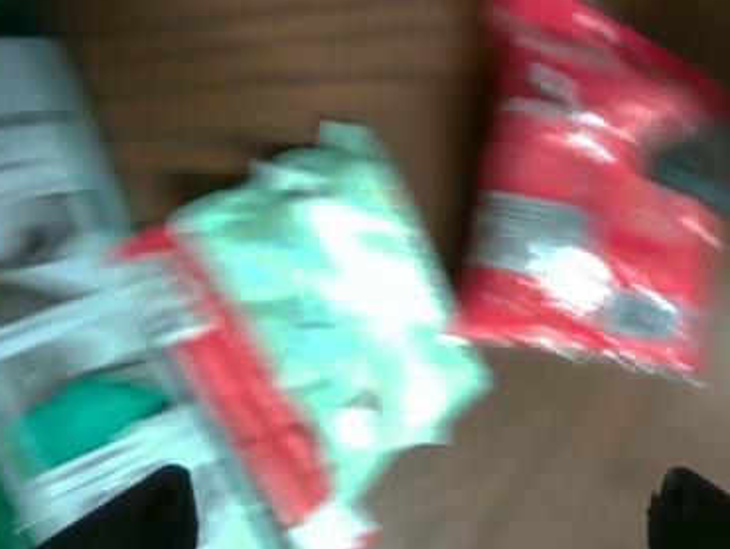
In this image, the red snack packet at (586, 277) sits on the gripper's right.
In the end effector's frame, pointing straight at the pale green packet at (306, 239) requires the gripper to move down.
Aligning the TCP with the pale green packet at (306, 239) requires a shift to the left.
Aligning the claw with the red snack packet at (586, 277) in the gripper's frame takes 77 mm to the right and 59 mm down.
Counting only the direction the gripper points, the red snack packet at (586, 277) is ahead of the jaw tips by 193 mm.
